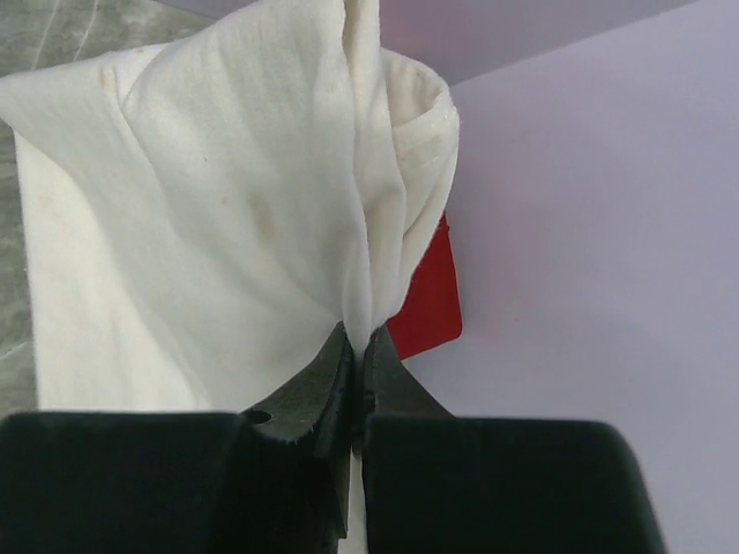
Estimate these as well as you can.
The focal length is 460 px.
From the viewpoint of this photo, the spot at (x=620, y=88) is 31.9 cm away.
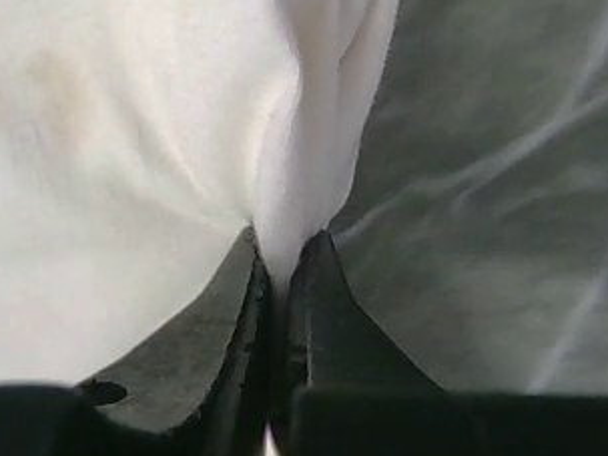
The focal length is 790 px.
From the viewpoint of this photo, the spot at (x=554, y=137) is 14.3 cm away.
